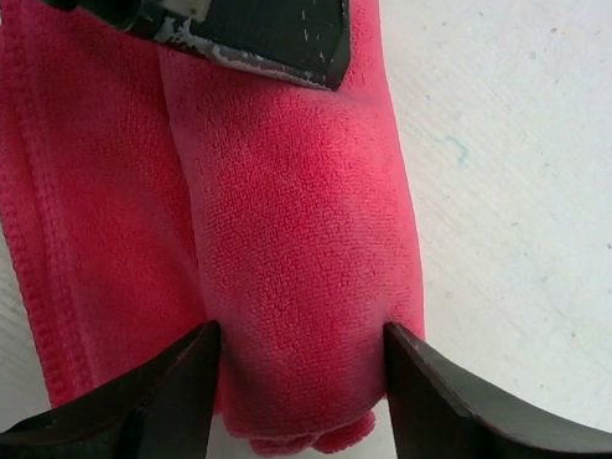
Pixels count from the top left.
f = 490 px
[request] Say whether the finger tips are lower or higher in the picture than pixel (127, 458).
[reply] Higher.
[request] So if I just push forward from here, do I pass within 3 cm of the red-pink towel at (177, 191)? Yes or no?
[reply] No.
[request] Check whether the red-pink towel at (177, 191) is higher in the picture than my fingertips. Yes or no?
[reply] Yes.
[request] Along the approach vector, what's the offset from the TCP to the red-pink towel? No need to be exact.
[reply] 4 cm.
